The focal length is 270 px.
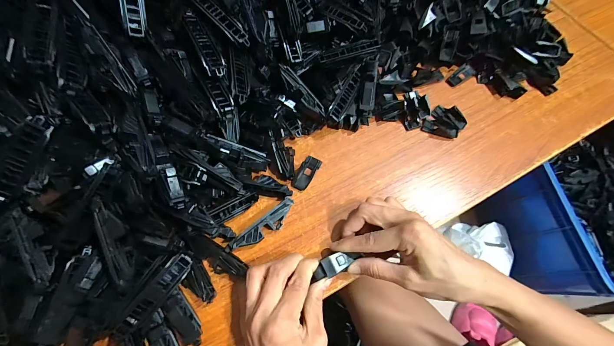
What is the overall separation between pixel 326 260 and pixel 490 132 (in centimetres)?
25.9

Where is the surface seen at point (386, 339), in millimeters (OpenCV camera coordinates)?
(107, 225, 371)

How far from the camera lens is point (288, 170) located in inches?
11.61

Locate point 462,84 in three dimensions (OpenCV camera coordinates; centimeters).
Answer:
(20.6, -11.8, 36.4)

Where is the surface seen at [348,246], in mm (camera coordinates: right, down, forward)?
(39, 69, 256)

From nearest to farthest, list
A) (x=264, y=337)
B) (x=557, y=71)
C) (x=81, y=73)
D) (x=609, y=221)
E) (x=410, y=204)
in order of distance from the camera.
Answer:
(x=264, y=337)
(x=81, y=73)
(x=410, y=204)
(x=557, y=71)
(x=609, y=221)

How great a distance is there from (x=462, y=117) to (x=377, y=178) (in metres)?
0.14

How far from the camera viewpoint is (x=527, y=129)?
336 mm

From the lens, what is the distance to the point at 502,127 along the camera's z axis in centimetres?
34.0

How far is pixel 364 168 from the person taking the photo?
12.39 inches

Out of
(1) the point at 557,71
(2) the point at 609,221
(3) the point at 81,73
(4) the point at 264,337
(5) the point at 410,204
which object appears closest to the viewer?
(4) the point at 264,337

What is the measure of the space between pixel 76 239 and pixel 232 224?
0.13m

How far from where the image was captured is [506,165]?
12.52 inches

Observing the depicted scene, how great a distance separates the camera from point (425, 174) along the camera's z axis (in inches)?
12.54

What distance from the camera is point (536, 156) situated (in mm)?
321

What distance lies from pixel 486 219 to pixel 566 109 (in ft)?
1.85

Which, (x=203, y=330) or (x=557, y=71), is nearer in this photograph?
(x=203, y=330)

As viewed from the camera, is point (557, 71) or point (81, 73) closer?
point (81, 73)

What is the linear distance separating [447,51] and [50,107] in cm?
42.8

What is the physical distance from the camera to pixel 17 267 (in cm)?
22.3

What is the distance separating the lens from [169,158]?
25.3cm

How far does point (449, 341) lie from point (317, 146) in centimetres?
31.6

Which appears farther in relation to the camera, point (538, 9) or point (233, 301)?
point (538, 9)
